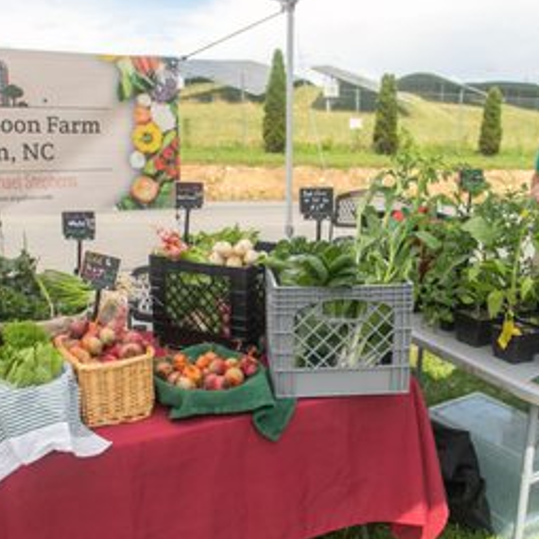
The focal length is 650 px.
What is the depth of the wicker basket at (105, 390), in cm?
167.3
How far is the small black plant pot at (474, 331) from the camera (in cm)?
220.1
